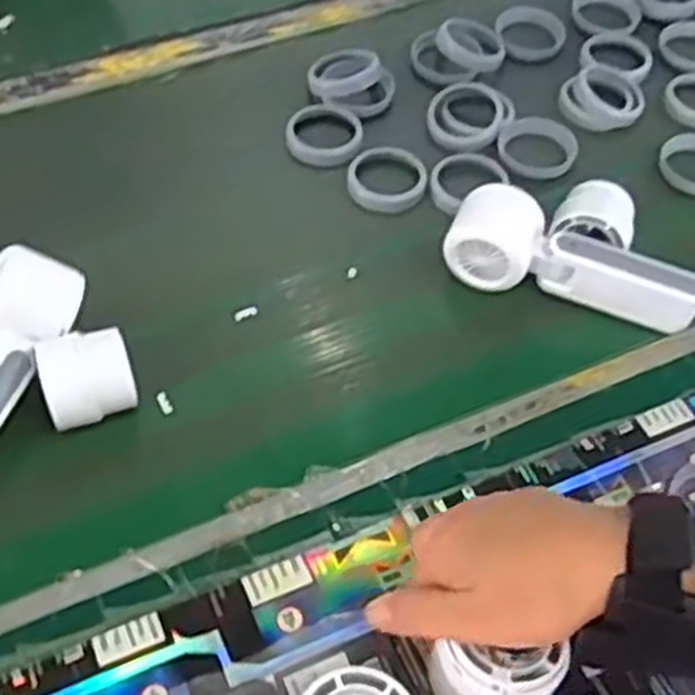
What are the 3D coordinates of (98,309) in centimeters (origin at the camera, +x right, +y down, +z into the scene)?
(-16.0, -2.4, 59.8)

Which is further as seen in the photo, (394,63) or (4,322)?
(394,63)

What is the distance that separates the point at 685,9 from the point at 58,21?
21.50 inches

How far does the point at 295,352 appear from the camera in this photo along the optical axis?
23.77 inches

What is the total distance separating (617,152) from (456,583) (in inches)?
17.56

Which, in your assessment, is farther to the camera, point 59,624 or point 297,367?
point 297,367

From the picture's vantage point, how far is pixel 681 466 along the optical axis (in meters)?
0.541

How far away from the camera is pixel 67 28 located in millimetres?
787

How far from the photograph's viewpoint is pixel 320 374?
0.602 m

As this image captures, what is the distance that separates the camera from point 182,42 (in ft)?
2.559

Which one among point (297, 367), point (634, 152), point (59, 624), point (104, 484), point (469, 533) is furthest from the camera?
point (634, 152)

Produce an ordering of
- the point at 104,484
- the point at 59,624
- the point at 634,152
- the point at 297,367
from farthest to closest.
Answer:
the point at 634,152, the point at 297,367, the point at 104,484, the point at 59,624

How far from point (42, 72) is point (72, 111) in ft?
0.152

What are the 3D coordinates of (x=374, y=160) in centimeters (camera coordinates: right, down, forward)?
(2.1, -14.0, 70.1)

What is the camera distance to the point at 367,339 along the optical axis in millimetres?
614

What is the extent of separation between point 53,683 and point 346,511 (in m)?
0.175

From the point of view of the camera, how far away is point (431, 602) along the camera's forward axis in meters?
0.408

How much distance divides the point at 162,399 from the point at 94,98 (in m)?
0.307

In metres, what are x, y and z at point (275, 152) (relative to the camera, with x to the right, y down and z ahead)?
(-0.055, -0.150, 0.720)

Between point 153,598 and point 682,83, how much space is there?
1.944ft

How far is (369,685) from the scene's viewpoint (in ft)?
1.342

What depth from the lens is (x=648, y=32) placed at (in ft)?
2.676

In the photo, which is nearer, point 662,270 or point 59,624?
point 59,624
